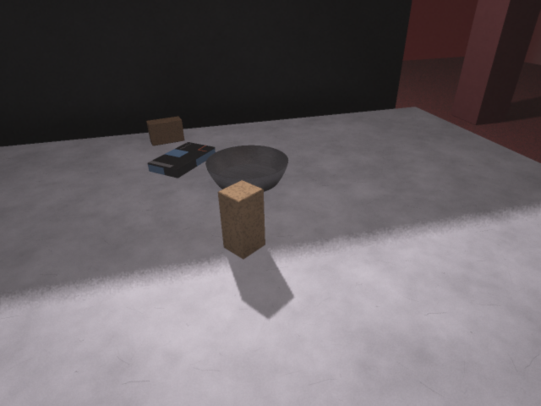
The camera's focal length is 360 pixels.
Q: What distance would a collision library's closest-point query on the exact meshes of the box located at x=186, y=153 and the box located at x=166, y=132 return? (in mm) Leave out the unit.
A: 47
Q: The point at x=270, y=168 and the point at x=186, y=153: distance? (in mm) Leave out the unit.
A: 138
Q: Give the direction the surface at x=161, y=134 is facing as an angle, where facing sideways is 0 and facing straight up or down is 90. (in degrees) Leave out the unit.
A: 0
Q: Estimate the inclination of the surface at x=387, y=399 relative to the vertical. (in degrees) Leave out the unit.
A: 90
